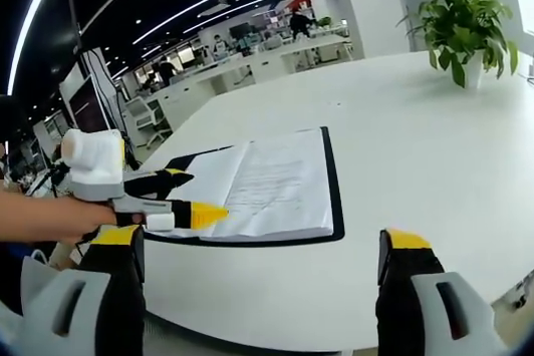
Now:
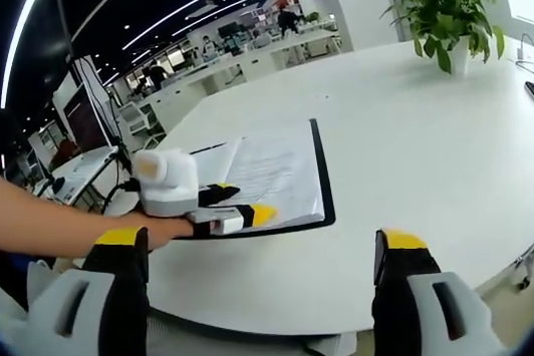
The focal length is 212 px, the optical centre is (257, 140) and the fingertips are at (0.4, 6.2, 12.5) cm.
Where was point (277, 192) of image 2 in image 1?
[284, 201]
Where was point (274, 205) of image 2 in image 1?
[281, 214]
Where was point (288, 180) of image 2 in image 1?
[296, 189]
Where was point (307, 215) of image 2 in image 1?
[315, 227]
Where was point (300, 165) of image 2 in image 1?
[309, 175]
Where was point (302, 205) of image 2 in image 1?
[310, 216]
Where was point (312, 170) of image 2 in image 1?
[322, 181]
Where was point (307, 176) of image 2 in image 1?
[317, 187]
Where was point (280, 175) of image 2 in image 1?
[288, 184]
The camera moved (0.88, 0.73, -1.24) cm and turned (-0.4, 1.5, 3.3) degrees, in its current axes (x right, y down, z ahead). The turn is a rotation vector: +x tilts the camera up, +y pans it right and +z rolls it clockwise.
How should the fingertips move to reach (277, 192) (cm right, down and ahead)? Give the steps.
In image 1: (284, 201)
Lens distortion: small
Without the rotation = (284, 201) rotated by (0.4, -1.5, -3.3) degrees = (282, 198)
Parallax in y = 198 − 192 = 6 px, too small to triangulate
Depth ≈ 34.0 cm
Right of the camera = (x − centre x) × depth ÷ focal length = (277 − 257) × 34.0 ÷ 212 = 3.2 cm
Down from the camera = (y − centre y) × depth ÷ focal length = (192 − 140) × 34.0 ÷ 212 = 8.3 cm
Offset = (right, down, depth) − fingertips = (3.2, 8.3, 34.0) − (0.4, 6.2, 12.5) = (2.8, 2.1, 21.5) cm
Is that point where the fingertips would close? no
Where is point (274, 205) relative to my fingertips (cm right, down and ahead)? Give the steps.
In image 1: (281, 214)
Lens distortion: small
Without the rotation = (281, 214) rotated by (0.4, -1.5, -3.3) degrees = (279, 211)
Parallax in y = 211 − 205 = 6 px, too small to triangulate
Depth ≈ 31.7 cm
Right of the camera ≈ 2.6 cm
Down from the camera ≈ 10.0 cm
Offset = (right, down, depth) − fingertips = (2.6, 10.0, 31.7) − (0.4, 6.2, 12.5) = (2.2, 3.8, 19.2) cm
Is that point where the fingertips would close? no
